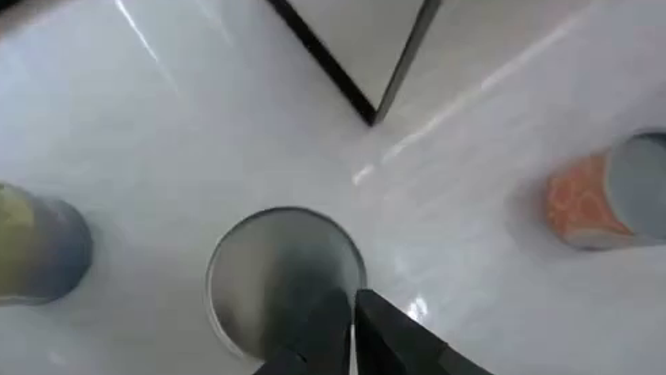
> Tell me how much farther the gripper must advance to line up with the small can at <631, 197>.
About 123 mm.
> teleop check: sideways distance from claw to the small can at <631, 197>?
From here, 155 mm right.
